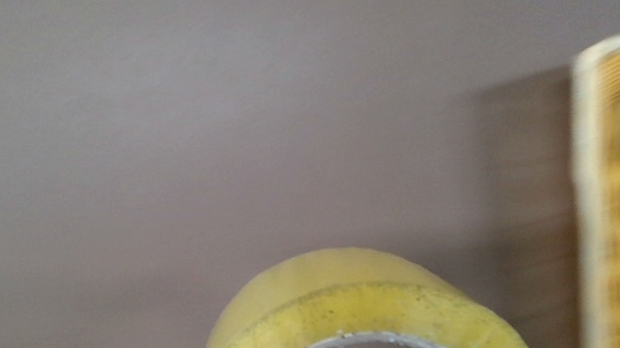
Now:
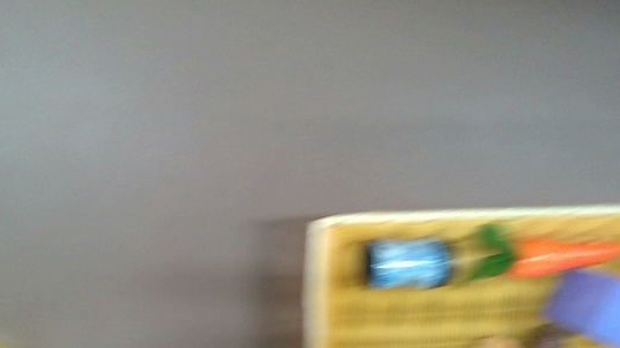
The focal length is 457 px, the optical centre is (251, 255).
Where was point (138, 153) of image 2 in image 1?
[303, 38]
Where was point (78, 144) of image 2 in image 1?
[232, 44]
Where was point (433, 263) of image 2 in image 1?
out of view
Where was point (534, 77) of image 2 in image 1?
out of view
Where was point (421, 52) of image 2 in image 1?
out of view
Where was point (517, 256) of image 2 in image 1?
out of view
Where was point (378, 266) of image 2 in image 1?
out of view
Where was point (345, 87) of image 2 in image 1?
out of view
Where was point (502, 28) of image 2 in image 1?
out of view
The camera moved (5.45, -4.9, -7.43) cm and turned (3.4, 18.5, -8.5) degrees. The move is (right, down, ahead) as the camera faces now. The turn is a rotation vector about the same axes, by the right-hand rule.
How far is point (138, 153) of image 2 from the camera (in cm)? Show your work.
In image 1: (303, 38)
Lens distortion: small
Corrected for the turn = (303, 38) rotated by (-3.4, -18.5, 8.5) degrees = (184, 68)
Disparity in y = 68 - 153 = -85 px
Pixels from centre = 68 - 255 = -187 px
Depth = (focal length * move down - pixels from centre * move ahead) / disparity = (457 * (-4.9) - (-187) * (-7.43)) / (-85) = (-2239.3 - 1389.41) / (-85) = -3628.71 / (-85) = 42.7 cm
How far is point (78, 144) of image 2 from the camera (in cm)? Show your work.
In image 1: (232, 44)
Lens distortion: small
Corrected for the turn = (232, 44) rotated by (-3.4, -18.5, 8.5) degrees = (111, 54)
Disparity in y = 54 - 144 = -90 px
Pixels from centre = 54 - 255 = -201 px
Depth = (focal length * move down - pixels from centre * move ahead) / disparity = (457 * (-4.9) - (-201) * (-7.43)) / (-90) = (-2239.3 - 1493.43) / (-90) = -3732.73 / (-90) = 41.5 cm
